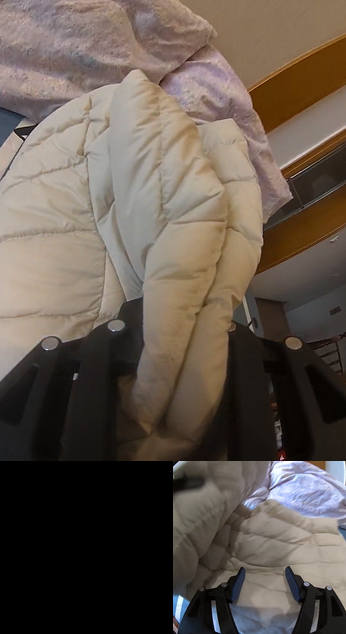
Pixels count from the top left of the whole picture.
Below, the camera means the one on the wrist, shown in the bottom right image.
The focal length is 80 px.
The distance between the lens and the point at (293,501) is 30cm.
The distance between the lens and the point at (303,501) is 28cm.
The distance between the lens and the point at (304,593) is 6cm.
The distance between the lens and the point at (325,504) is 24cm.
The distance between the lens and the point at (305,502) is 28cm.
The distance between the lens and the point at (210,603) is 6cm.
